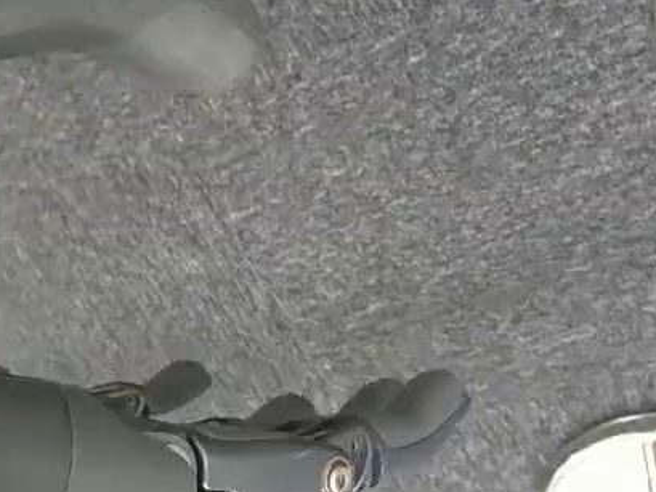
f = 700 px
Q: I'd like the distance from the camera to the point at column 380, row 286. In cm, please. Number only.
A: 30.1
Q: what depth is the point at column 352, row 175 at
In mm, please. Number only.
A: 282
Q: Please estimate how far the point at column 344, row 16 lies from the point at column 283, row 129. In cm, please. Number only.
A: 4.8
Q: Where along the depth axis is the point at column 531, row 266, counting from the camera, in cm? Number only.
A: 28.2
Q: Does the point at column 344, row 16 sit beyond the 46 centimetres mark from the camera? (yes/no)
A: no
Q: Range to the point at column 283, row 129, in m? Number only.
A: 0.280
